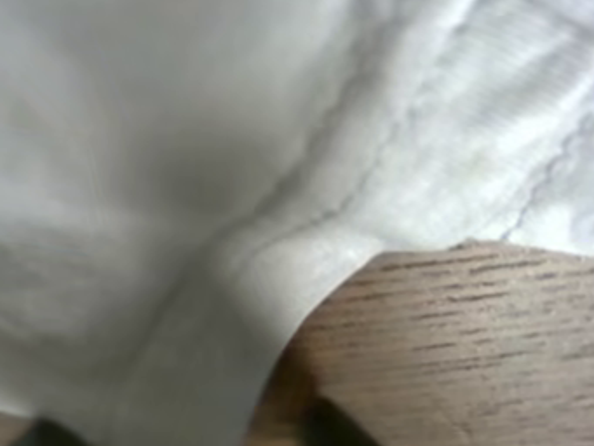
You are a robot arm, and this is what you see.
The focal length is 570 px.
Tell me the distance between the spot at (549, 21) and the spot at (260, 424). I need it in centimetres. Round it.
7cm
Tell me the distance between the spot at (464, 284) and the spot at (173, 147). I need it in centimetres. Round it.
5cm
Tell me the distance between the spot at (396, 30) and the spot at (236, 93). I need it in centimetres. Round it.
2cm
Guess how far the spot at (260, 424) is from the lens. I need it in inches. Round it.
4in
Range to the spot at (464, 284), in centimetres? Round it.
9cm
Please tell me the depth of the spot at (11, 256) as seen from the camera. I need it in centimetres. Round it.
8cm
